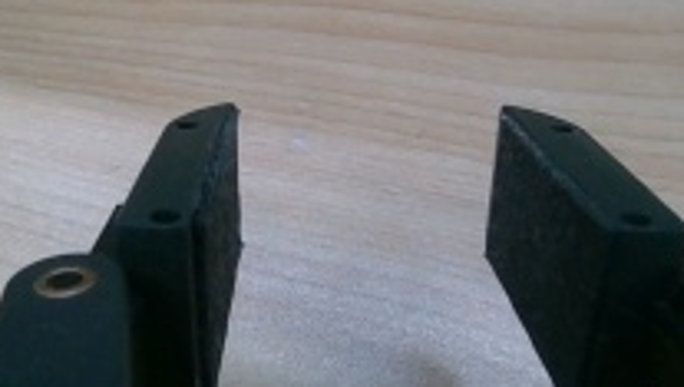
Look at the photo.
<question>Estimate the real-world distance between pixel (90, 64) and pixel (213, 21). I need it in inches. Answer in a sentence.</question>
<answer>Pixel (213, 21) lies at a distance from pixel (90, 64) of about 1.2 inches.</answer>
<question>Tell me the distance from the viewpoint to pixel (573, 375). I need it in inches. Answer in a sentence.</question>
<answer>In this image, the depth of pixel (573, 375) is roughly 3.1 inches.</answer>
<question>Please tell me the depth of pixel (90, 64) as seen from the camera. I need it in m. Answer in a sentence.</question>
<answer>Along the camera's viewing axis, pixel (90, 64) is 0.160 meters out.</answer>
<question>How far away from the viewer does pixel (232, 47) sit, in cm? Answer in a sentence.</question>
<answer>Seen from the camera, pixel (232, 47) lies at a depth of 16.4 centimeters.</answer>
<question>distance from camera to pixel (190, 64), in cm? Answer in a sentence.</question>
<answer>Pixel (190, 64) lies at roughly 16.1 centimeters from the camera.</answer>
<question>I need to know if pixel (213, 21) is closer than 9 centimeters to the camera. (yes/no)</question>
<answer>no</answer>
